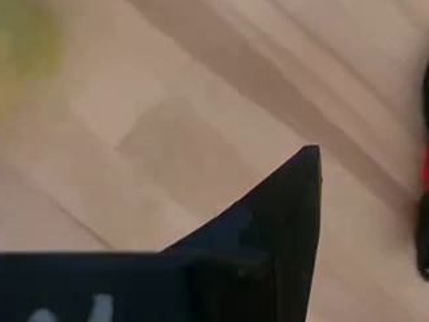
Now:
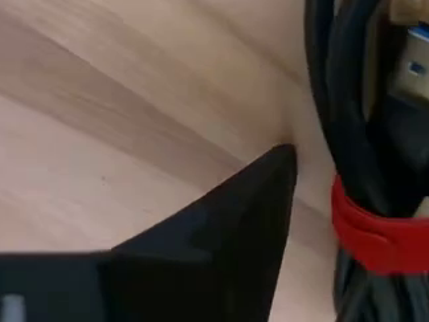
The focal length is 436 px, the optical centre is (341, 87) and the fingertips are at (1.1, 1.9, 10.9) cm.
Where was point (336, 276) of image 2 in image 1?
[419, 223]
